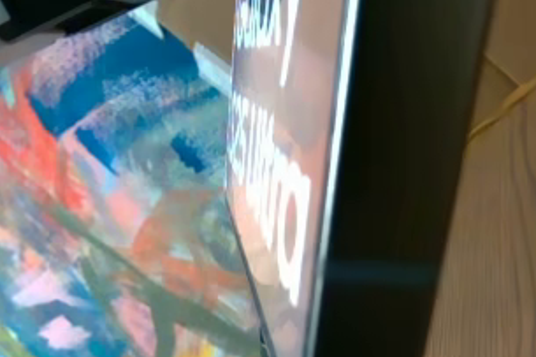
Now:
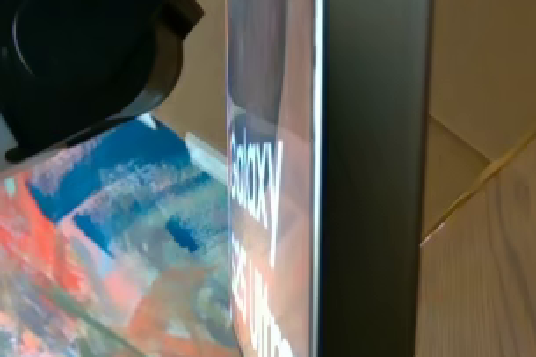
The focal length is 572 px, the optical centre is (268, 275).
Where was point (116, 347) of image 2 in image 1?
[119, 268]
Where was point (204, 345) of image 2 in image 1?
[208, 269]
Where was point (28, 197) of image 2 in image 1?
[29, 109]
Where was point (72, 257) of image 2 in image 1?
[75, 174]
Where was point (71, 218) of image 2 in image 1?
[73, 133]
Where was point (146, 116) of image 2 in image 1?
[152, 20]
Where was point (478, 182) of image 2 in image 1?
[503, 107]
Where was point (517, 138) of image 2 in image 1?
out of view
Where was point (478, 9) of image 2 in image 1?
out of view
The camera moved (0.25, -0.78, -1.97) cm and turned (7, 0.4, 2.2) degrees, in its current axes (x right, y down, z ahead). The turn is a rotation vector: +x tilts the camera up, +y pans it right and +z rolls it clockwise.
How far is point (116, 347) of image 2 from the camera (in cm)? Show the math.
Match in image 1: (119, 268)
Lens distortion: small
Corrected for the turn = (119, 268) rotated by (-7, -0.4, -2.2) degrees = (115, 344)
Shift in y = 344 - 347 = -3 px, too small to triangulate
Depth ≈ 105.8 cm
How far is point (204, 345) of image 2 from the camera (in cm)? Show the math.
Match in image 1: (208, 269)
Lens distortion: small
Corrected for the turn = (208, 269) rotated by (-7, -0.4, -2.2) degrees = (205, 342)
Shift in y = 342 - 345 = -3 px, too small to triangulate
Depth ≈ 99.7 cm
